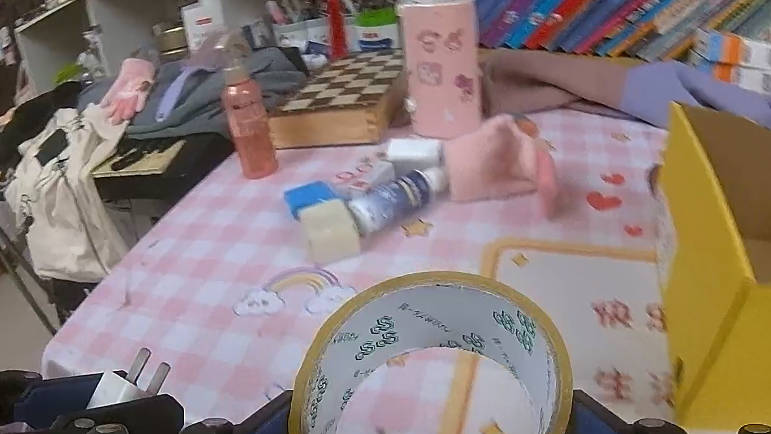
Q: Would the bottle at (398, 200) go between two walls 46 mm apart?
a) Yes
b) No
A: a)
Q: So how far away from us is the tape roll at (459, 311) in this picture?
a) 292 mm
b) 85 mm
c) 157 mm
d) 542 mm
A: c)
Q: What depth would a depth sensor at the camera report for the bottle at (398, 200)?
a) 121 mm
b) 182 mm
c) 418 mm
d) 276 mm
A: c)
